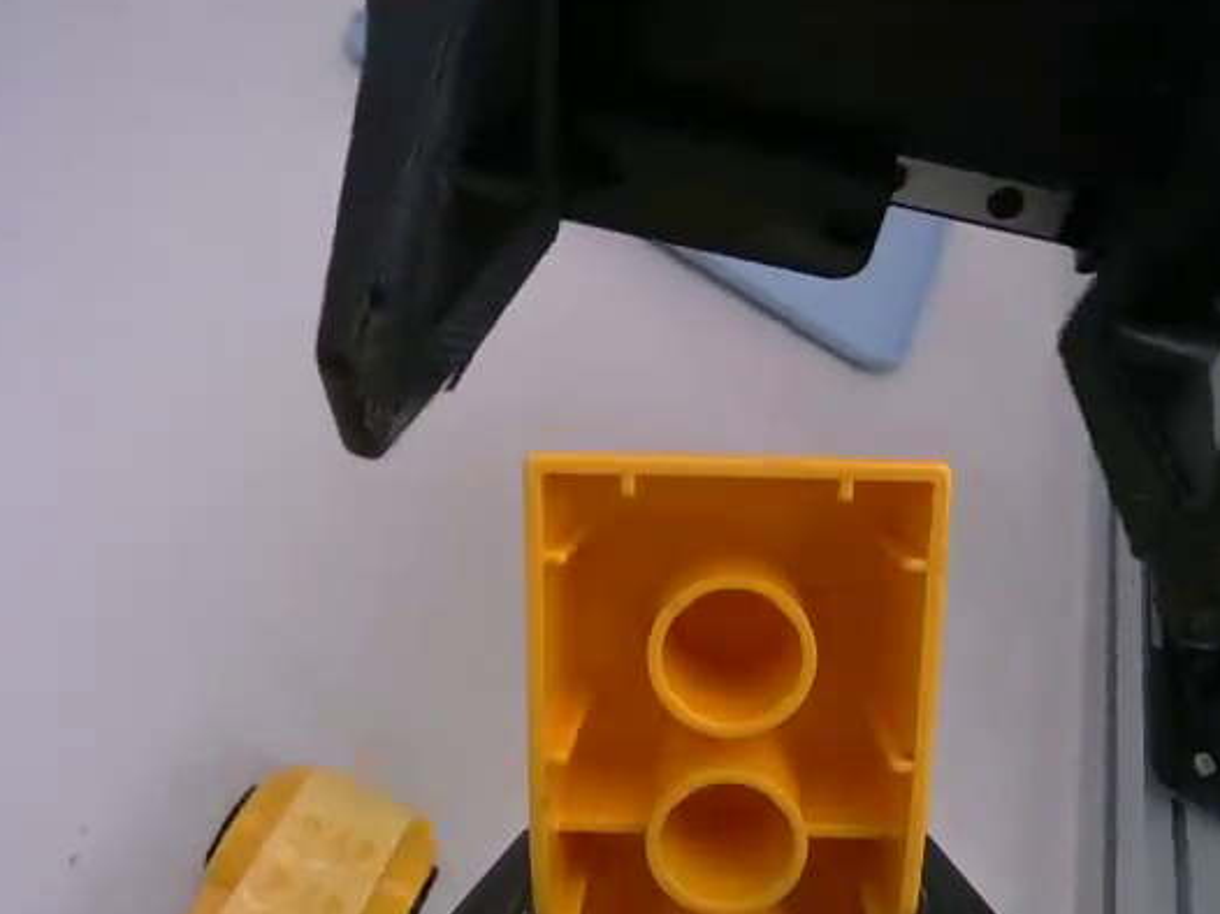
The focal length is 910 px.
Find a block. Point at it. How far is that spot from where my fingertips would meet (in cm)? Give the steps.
Where the fingertips would meet: at (713, 880), depth: about 9.5 cm
Block: at (734, 764), depth: about 7.9 cm
Forward = object depth - fingertip depth = 7.9 - 9.5 = -1.6 cm
Right of the fingertips: about 0.2 cm
Down from the fingertips: about -1.6 cm
Distance = sqrt(forward^2 + right^2 + down^2) = sqrt((-1.6)^2 + 0.2^2 + (-1.6)^2) = 2.3 cm
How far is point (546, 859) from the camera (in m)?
0.076
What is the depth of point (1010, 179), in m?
0.138
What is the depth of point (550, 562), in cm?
7.7
